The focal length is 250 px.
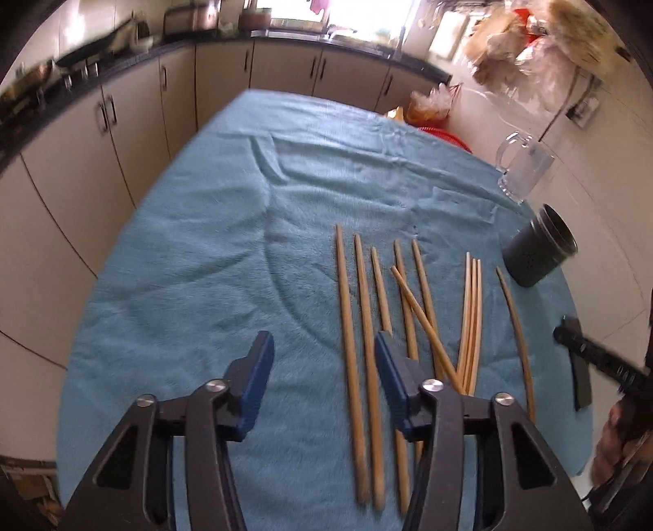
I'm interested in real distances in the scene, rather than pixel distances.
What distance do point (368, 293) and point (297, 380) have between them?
0.307ft

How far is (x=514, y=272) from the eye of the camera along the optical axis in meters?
0.278

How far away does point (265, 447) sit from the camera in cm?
13.1

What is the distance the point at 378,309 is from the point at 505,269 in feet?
0.748

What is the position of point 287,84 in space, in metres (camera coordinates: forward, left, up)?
(1.105, 0.205, 1.045)

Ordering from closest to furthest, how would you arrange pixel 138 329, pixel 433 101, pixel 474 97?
pixel 138 329, pixel 474 97, pixel 433 101

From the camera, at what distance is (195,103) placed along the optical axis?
1.149m

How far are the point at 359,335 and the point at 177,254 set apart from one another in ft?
0.550

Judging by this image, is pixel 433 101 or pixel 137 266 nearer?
pixel 137 266

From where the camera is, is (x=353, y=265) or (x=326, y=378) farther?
(x=353, y=265)

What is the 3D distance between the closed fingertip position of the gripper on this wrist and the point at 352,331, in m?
0.061

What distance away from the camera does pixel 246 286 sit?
192mm

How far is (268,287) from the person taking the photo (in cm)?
19.6

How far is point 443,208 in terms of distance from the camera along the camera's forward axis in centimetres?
31.6

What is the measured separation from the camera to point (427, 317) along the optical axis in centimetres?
21.3

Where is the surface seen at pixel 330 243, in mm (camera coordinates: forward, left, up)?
(234, -5, 27)

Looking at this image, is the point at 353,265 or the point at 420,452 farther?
the point at 353,265

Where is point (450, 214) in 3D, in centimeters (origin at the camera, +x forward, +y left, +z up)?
(31.3, -17.6, 8.1)

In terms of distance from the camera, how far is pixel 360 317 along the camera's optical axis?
0.200m

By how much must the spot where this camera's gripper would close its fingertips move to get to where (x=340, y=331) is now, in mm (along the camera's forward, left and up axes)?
(59, -13, -11)

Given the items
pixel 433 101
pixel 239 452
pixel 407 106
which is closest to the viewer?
pixel 239 452

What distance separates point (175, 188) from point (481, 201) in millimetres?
462

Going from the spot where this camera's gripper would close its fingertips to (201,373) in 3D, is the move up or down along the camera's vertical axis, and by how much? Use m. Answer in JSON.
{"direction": "down", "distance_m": 0.035}

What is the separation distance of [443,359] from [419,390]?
0.129 meters

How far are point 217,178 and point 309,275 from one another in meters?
0.158

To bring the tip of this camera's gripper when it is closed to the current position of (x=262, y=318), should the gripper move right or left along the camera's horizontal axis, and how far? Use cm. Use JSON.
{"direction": "left", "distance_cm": 4.6}

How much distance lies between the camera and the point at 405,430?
6.4 centimetres
